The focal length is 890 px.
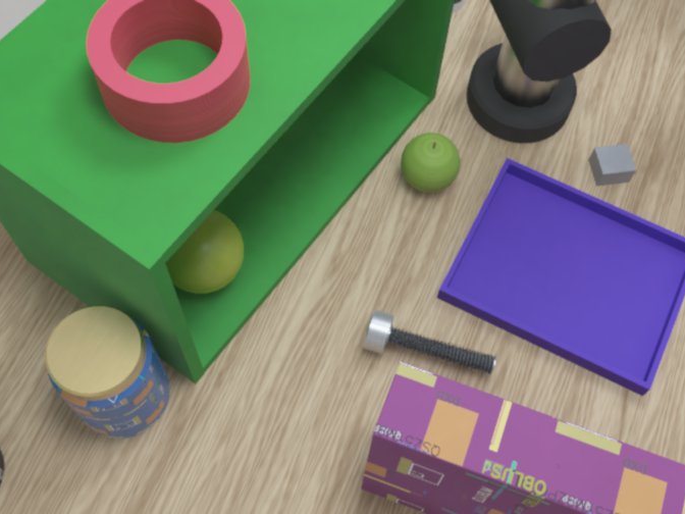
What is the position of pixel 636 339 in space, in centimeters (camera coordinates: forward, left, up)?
(84.4, -28.1, -7.8)

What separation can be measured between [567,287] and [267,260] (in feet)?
0.96

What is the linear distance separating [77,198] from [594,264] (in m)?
0.51

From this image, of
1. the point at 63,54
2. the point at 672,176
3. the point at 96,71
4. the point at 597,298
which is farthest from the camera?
the point at 672,176

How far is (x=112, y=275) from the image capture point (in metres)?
0.68

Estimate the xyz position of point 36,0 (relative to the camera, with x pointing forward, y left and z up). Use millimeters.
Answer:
(1850, 626, 524)

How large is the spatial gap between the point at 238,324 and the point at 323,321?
0.08 metres

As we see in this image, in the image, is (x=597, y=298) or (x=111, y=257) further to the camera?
(x=597, y=298)

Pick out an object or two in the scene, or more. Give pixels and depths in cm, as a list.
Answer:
- block (612,164): 90.3 cm
- bolt (389,335): 81.5 cm
- jar (107,371): 69.4 cm

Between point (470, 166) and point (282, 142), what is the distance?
0.643ft

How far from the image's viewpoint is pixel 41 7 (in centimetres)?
68.6

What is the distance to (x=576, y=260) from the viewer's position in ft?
2.88

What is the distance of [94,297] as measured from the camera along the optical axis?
2.608ft

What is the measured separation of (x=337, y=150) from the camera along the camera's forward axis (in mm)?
915

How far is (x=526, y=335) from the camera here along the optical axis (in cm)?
83.3

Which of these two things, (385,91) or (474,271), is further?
(385,91)

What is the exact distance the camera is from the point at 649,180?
92.5cm

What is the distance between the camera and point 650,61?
993mm
